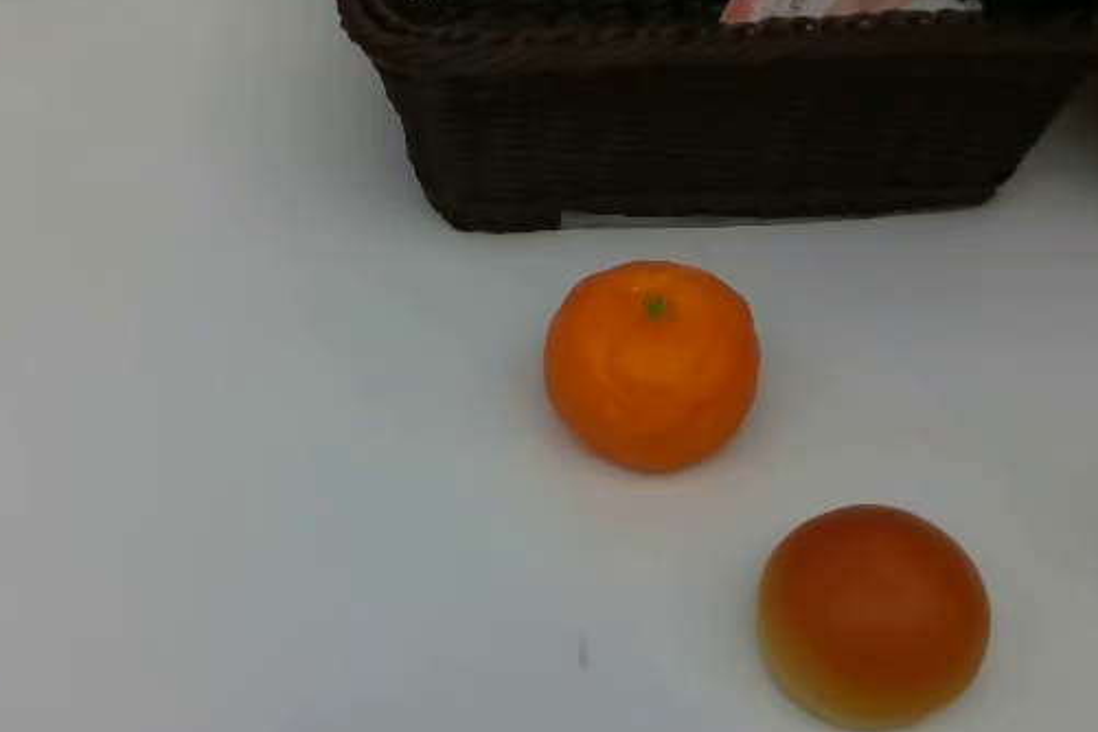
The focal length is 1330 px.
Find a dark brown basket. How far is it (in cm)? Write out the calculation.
Location: (562, 84)
Edges: (386, 92), (1070, 92)
Size in the image = 1070 - 386 = 684 px
Physical size: about 23.2 cm
Depth = focal length * physical size / size in the image = 1330 * 23.2 / 684 = 45.1 cm
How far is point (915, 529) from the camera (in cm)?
37.4
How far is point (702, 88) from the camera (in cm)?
44.4
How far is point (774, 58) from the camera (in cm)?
42.6
